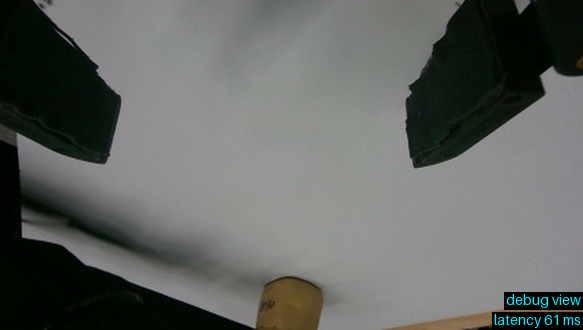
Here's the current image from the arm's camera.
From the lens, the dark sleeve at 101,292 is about 32.7 centimeters away.
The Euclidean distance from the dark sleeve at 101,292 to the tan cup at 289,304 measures 21.0 centimeters.
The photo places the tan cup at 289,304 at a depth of 34.3 centimeters.
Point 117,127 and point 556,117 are 28.3 centimeters apart.
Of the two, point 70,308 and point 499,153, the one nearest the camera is point 499,153.
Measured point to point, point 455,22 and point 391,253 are 26.0 centimeters apart.
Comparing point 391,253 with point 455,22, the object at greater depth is point 391,253.
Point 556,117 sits 16.0 centimeters from the camera.
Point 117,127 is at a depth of 22.6 centimeters.
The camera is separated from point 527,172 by 19.0 centimeters.
